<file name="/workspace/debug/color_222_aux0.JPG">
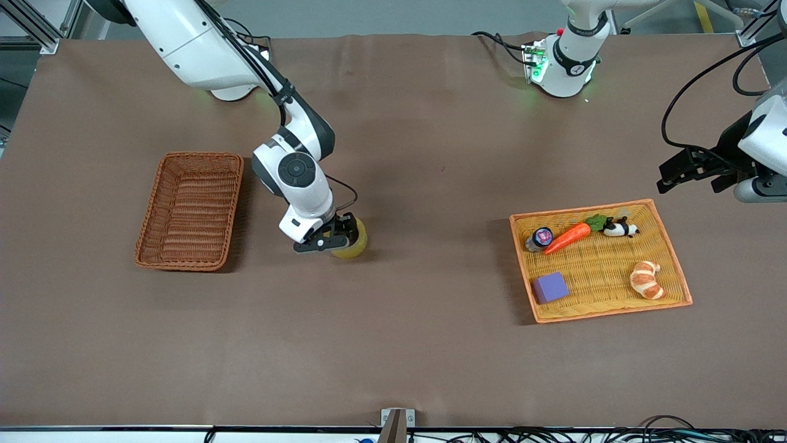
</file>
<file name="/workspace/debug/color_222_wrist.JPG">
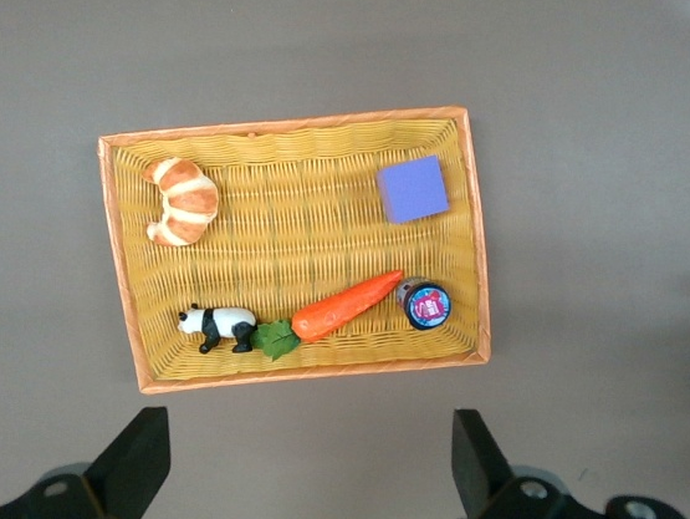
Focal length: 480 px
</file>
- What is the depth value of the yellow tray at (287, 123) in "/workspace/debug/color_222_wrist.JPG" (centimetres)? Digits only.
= 50.9
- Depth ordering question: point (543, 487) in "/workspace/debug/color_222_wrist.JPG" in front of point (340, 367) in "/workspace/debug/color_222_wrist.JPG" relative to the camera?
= yes
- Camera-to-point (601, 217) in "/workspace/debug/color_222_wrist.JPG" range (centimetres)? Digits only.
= 59.1
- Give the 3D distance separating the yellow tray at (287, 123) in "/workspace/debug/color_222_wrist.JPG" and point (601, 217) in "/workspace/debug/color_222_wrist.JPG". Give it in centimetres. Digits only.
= 39.5
